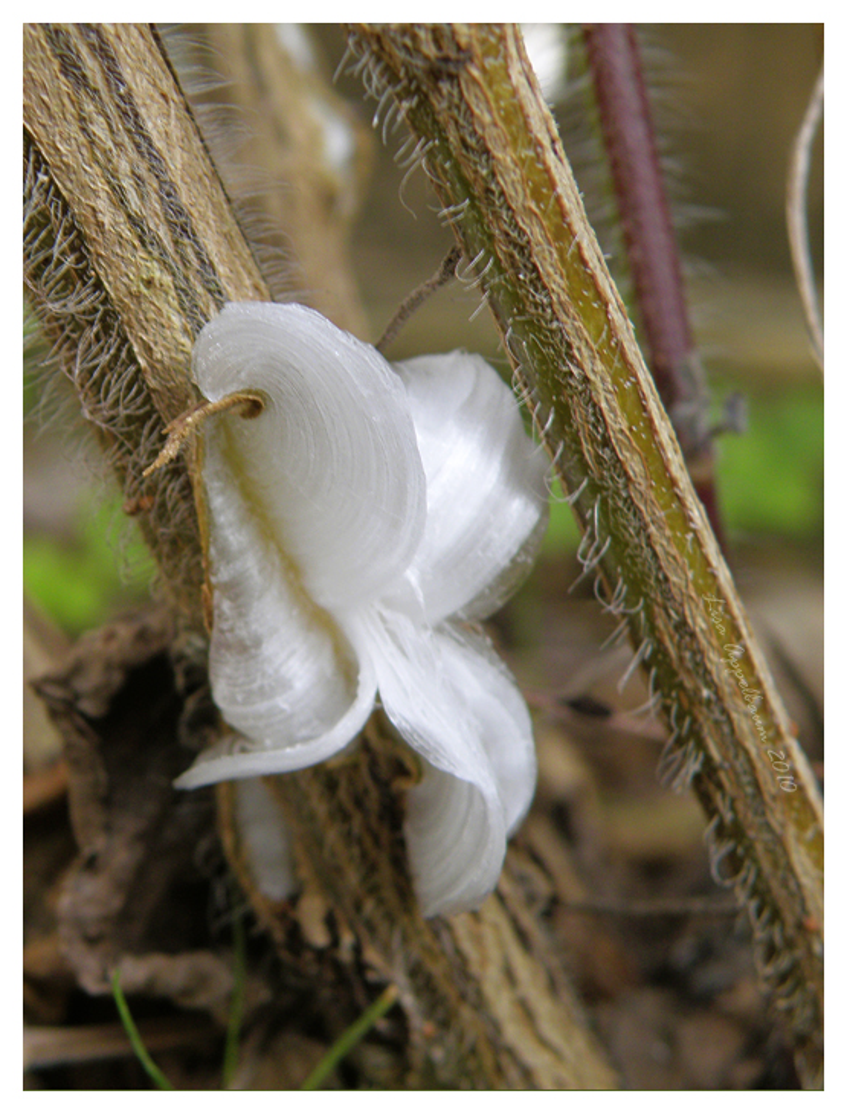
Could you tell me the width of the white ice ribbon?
28 mm
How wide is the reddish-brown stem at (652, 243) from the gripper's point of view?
5 mm
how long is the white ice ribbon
53 mm
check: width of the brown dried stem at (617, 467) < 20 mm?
yep
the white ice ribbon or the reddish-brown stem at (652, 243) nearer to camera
the white ice ribbon
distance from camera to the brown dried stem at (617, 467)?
113 mm
